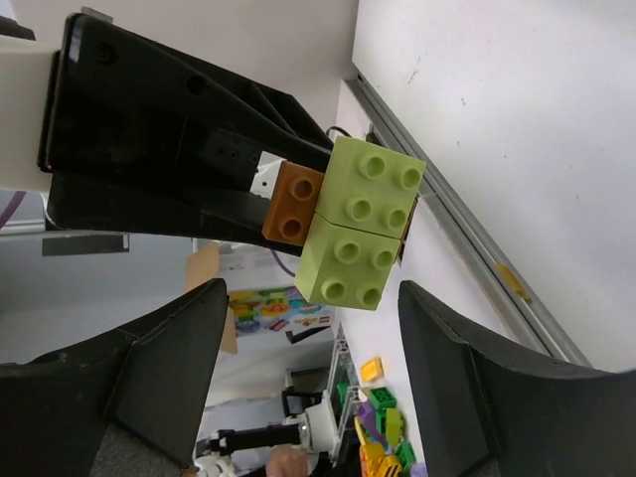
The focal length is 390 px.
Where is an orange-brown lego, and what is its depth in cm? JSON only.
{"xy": [296, 189], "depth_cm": 15.1}
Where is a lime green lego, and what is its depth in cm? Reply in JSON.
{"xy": [372, 181], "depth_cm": 14.1}
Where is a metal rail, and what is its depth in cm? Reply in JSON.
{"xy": [529, 318], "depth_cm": 31.8}
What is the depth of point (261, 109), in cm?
17.9
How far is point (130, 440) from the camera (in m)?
0.077
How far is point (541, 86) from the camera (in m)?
0.290
